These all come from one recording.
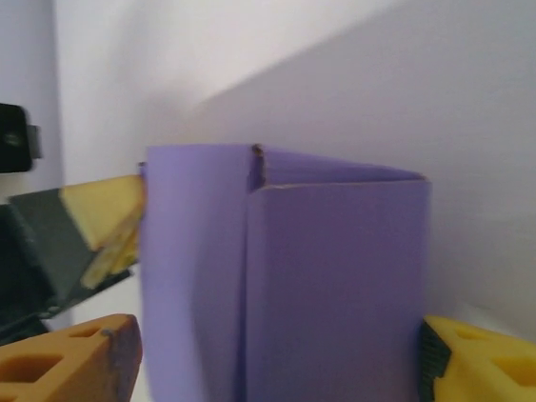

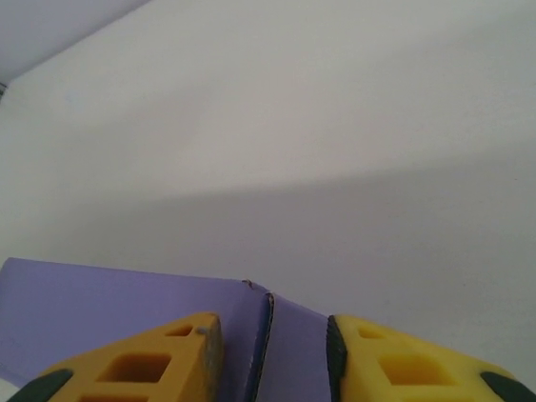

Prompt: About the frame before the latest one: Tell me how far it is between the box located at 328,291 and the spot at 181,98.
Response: around 19.6 cm

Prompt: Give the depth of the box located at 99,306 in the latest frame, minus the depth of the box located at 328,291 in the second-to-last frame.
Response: 6.2 cm

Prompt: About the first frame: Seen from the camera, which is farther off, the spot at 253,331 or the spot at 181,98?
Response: the spot at 181,98

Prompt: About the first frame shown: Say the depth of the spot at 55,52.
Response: around 58.4 cm

